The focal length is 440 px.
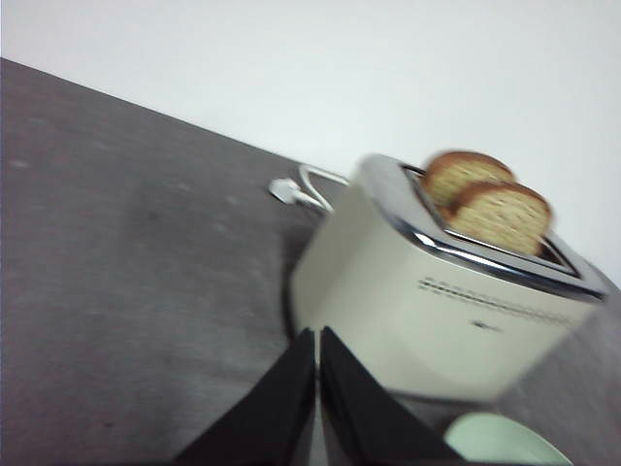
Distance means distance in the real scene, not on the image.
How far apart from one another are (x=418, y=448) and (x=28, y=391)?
0.32m

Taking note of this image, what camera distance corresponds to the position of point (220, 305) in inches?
17.16

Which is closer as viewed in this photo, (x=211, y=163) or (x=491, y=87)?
(x=211, y=163)

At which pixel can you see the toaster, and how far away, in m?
(407,291), 0.340 m

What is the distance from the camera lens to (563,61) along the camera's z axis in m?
0.80

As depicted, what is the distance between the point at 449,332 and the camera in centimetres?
37.3

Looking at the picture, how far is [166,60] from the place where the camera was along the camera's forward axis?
2.193 feet

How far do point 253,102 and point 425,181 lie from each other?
0.42m

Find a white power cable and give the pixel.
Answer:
(310, 184)

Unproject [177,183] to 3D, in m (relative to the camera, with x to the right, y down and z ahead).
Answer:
(-0.183, -0.066, 0.575)

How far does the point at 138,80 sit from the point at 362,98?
36.3 cm

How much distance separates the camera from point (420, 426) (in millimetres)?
75

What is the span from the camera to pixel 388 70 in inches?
29.35

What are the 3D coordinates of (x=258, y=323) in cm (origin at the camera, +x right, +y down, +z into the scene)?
(-5.9, 9.0, 43.8)

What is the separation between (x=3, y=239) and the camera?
1.251 ft

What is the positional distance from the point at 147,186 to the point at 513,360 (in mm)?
448

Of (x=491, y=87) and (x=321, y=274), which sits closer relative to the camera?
(x=321, y=274)

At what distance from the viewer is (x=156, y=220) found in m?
0.49
